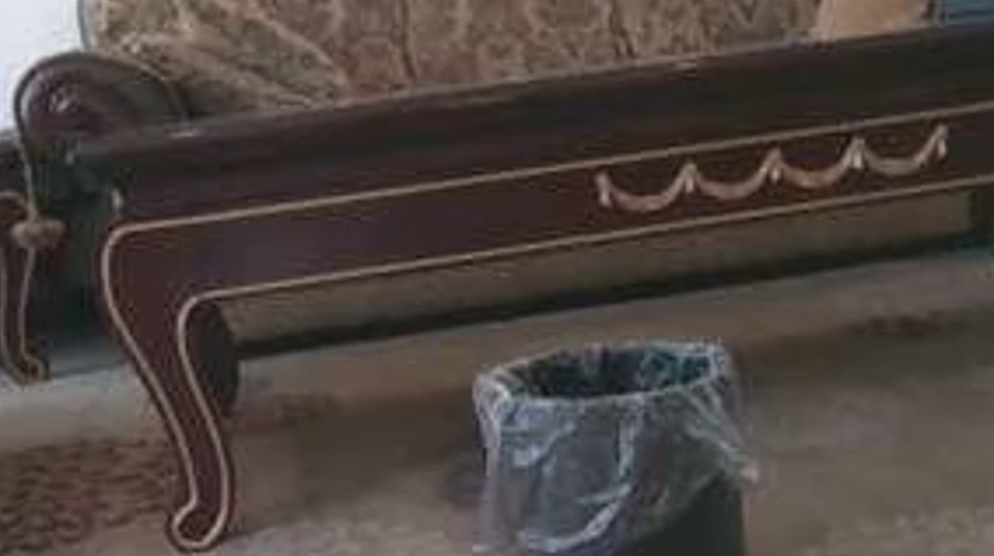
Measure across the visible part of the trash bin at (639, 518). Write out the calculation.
Physical span ~ 21.6 cm
Opposite edges: (486, 531), (741, 511)
Apparent span = sqrt((741 - 486)**2 + (531 - 511)**2) = 256 px
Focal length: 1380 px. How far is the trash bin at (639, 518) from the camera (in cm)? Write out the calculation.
Distance from the camera = focal length * physical span / apparent span = 1380 * 21.6 / 256 = 116.4 cm
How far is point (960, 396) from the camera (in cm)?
190.3
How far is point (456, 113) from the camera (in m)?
1.593
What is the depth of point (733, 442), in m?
1.122
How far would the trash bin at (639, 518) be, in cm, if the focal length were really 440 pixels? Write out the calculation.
Distance from the camera = focal length * physical span / apparent span = 440 * 21.6 / 256 = 37.1 cm
